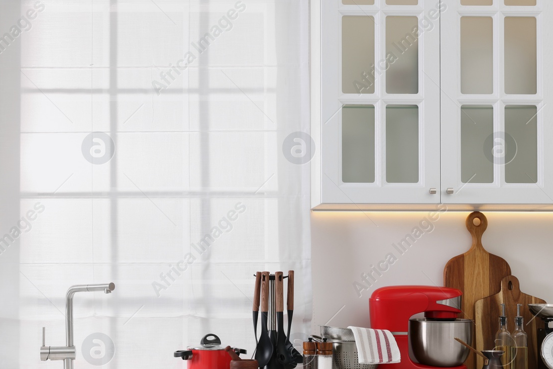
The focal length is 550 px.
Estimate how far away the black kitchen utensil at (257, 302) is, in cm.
218.9
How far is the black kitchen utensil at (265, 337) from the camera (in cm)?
211.1
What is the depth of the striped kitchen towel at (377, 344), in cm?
200.2
